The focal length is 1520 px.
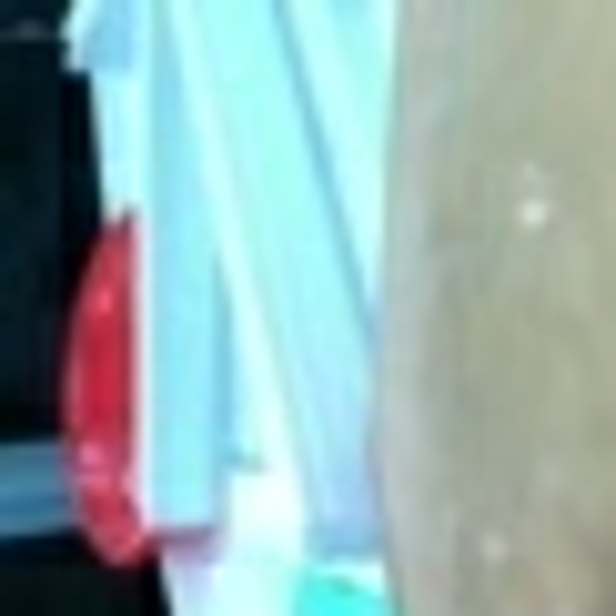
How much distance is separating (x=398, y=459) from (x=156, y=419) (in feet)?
0.342

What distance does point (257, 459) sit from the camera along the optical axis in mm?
210

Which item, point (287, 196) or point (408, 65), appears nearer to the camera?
point (408, 65)

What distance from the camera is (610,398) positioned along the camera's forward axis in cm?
6.0

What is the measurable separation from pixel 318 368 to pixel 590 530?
0.080 meters

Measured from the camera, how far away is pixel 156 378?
212 millimetres

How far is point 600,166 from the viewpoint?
0.200 ft

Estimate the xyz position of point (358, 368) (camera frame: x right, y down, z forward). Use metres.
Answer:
(0.005, 0.006, 0.142)

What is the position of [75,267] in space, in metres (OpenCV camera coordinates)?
(-0.110, -0.020, 0.735)

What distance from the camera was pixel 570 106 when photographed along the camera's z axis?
0.065 m

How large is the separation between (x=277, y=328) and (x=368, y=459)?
0.016 meters

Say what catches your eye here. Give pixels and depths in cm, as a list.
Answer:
- red disc (106,388): 29.2 cm

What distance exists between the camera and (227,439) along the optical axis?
0.216 m

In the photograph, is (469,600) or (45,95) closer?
(469,600)

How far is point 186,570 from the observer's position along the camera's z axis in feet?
0.885

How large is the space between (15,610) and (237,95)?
0.721 meters

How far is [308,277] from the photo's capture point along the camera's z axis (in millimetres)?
148

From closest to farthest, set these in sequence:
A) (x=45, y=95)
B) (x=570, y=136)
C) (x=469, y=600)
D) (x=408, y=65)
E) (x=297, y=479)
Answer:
(x=570, y=136), (x=469, y=600), (x=408, y=65), (x=297, y=479), (x=45, y=95)
